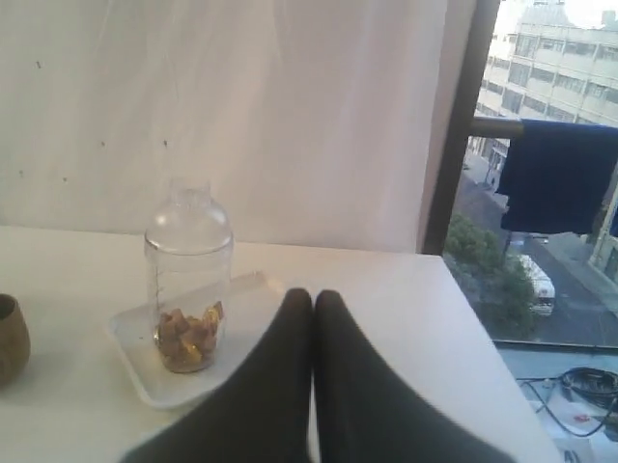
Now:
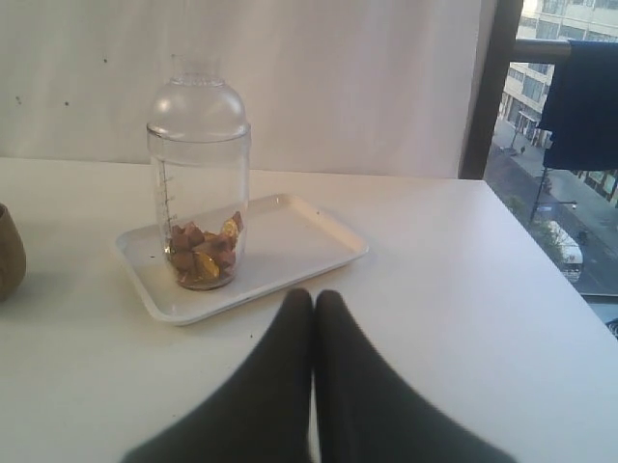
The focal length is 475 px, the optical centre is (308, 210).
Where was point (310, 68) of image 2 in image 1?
[288, 157]
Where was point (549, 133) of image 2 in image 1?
[506, 198]
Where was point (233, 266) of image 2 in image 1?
[213, 351]
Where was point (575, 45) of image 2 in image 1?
[527, 124]
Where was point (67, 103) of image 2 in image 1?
[65, 178]
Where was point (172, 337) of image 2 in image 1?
[159, 421]
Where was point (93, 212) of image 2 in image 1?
[86, 287]
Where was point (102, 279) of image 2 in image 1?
[97, 360]
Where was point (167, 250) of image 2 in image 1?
[156, 336]
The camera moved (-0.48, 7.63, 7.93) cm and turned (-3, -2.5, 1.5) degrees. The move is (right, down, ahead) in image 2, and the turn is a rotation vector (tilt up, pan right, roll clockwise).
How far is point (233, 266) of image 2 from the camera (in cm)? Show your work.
Match in image 1: (213, 351)
Lens distortion: small
With the camera's turn undone = (213, 351) rotated by (3, 2.5, -1.5) degrees = (239, 325)
Shift in y = 325 − 266 = 59 px
Pixels from centre = 325 − 210 = 115 px
Depth = (focal length × move down − pixels from centre × move ahead) ÷ shift = (475 × 7.63 − 115 × 7.93) ÷ 59 = (3624.25 − 911.95) ÷ 59 = 2712.3 ÷ 59 = 46.0 cm
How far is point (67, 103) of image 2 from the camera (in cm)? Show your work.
Match in image 1: (65, 178)
Lens distortion: small
With the camera's turn undone = (65, 178) rotated by (3, 2.5, -1.5) degrees = (89, 160)
Shift in y = 160 − 103 = 57 px
Pixels from centre = 160 − 210 = -50 px
Depth = (focal length × move down − pixels from centre × move ahead) ÷ shift = (475 × 7.63 − (-50) × 7.93) ÷ 57 = (3624.25 − (-396.5)) ÷ 57 = 4020.75 ÷ 57 = 70.5 cm
